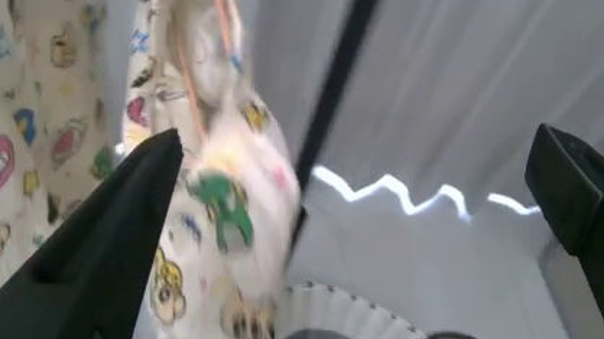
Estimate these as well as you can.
Depth to the spot at <468, 305>, please.

The depth of the spot at <468, 305> is 1.33 meters.

Is the spot at <406, 251> nearer to the point the photo was taken from than the spot at <570, 98>? Answer yes or no.

No.

what is distance between the spot at <406, 251> and the spot at <535, 52>

The actual distance between the spot at <406, 251> and the spot at <535, 52> is close to 0.66 meters.

distance camera the spot at <328, 237>

As far as I can tell, the spot at <328, 237> is 1.34 meters from the camera.

Between the spot at <535, 52> and the spot at <559, 121>, what's closest to the camera?

Between the spot at <535, 52> and the spot at <559, 121>, the one more in the foreground is the spot at <535, 52>.

How far away does the spot at <403, 75> sit from the point where this was shot?

In camera coordinates, the spot at <403, 75> has a depth of 1.09 meters.

